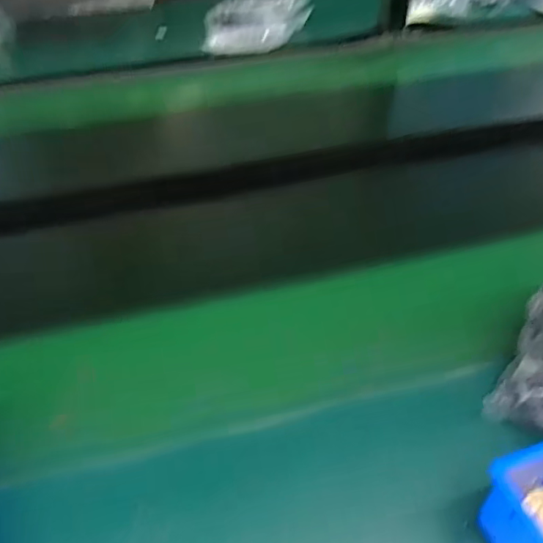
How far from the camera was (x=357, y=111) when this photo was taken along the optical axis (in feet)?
3.234

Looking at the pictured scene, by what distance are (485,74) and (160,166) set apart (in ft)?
2.523

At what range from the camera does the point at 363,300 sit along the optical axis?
66.6 centimetres

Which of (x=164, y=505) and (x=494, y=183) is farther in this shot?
(x=494, y=183)

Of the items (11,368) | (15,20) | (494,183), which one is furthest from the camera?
(15,20)

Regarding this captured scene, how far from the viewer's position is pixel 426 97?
1.277 m

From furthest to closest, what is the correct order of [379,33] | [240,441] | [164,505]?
[379,33] → [240,441] → [164,505]

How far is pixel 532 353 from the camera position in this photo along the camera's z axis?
37.3 cm

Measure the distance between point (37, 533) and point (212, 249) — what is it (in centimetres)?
63.4

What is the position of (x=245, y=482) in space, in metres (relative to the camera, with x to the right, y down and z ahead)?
(-0.020, 0.157, 0.375)

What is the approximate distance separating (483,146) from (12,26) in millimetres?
891

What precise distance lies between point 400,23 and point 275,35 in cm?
21.0

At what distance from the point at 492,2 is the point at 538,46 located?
0.161 m

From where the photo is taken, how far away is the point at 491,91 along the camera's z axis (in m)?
1.211

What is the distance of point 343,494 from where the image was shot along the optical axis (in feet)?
1.220

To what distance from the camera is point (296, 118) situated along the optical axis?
102.9 cm

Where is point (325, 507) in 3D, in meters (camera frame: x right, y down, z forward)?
(0.040, 0.173, 0.367)

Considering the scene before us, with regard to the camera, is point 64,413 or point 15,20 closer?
point 64,413

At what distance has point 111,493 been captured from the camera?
0.354 metres

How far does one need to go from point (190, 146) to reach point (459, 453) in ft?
2.932

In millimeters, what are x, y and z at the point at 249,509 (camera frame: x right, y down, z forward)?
(-16, 172, 363)

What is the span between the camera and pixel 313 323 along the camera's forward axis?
0.628 m

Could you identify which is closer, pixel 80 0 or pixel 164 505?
pixel 164 505
